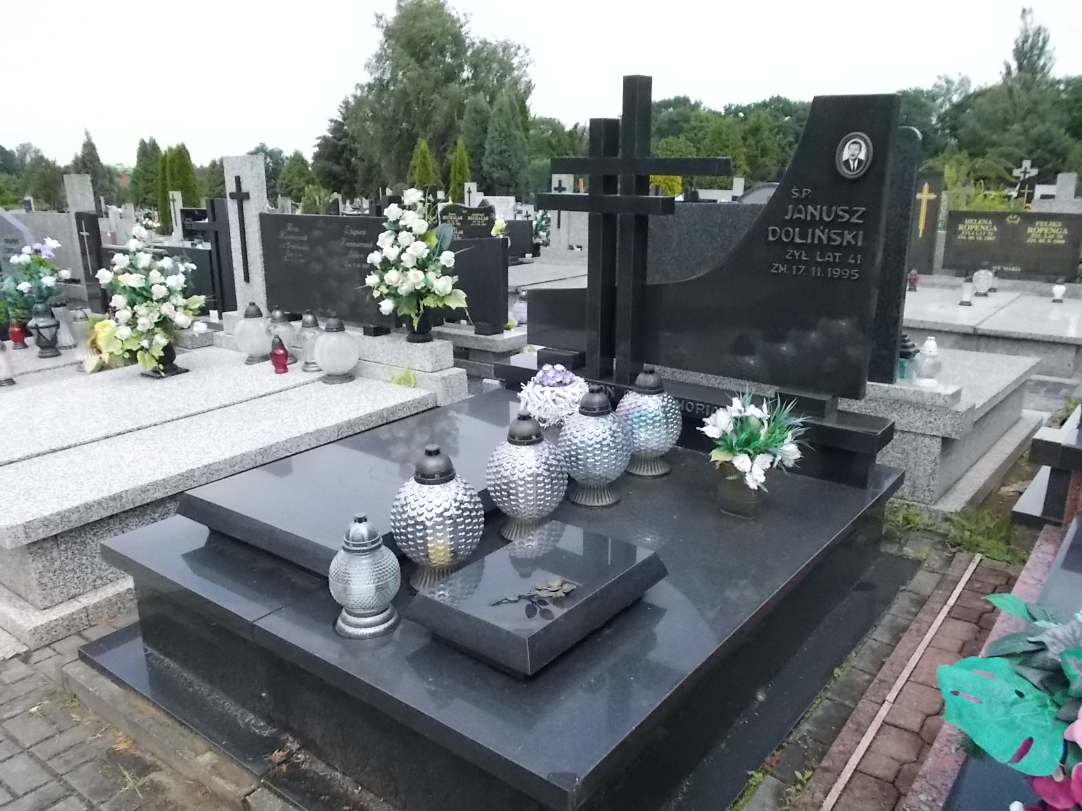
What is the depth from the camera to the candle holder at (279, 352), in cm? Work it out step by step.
Edges: (278, 335), (278, 374)
True size across the view: about 21.5 cm
Size in pixels = 374 - 335 = 39 px
Focal length: about 810 px
Depth = focal length * true size / size in pixels = 810 * 21.5 / 39 = 446.5 cm
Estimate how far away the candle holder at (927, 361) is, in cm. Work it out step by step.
Edges: (929, 336), (925, 387)
True size across the view: about 24.1 cm
Size in pixels = sqrt((929 - 925)^2 + (387 - 336)^2) = 51 px
Depth = focal length * true size / size in pixels = 810 * 24.1 / 51 = 382.8 cm
